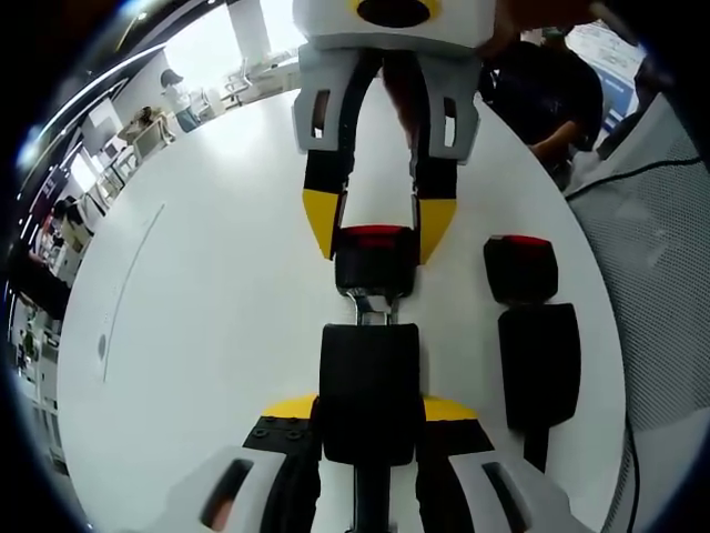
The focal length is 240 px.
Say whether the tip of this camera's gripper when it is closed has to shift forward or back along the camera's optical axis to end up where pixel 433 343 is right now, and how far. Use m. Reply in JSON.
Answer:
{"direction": "forward", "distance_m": 0.022}

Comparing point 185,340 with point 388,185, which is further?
point 388,185

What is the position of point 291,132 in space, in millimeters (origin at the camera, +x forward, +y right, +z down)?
(285, -113, -225)

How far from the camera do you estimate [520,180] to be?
20.5cm

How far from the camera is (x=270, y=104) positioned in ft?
1.259

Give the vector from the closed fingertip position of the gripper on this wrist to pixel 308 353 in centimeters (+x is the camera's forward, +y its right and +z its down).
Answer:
(2.7, -4.0, -1.4)

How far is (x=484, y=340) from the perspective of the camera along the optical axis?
5.32 inches

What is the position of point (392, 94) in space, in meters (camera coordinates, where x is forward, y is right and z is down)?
(0.116, 0.016, -0.123)

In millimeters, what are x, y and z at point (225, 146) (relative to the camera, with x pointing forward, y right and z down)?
(305, -247, -242)

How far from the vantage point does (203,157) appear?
303mm

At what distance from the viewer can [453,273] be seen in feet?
0.521

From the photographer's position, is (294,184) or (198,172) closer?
(294,184)

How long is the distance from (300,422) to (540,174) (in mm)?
336

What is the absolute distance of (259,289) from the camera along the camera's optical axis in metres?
0.166

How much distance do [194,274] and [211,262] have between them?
0.022m

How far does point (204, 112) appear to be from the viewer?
2259mm

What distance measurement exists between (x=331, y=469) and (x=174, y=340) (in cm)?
16.5

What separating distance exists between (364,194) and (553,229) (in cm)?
18.8

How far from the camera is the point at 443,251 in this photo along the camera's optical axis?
168 millimetres

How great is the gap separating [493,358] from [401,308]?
0.069 metres

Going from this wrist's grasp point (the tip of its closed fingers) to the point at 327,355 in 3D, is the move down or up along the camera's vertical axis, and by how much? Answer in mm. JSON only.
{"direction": "up", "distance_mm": 25}

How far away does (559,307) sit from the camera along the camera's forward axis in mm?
105

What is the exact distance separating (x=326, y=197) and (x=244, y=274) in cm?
10.0

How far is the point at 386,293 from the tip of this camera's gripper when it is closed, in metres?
0.060

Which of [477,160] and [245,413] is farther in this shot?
[477,160]

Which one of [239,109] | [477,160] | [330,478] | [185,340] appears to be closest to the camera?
[330,478]

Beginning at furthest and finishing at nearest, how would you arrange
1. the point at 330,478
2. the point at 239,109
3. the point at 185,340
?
the point at 239,109
the point at 185,340
the point at 330,478
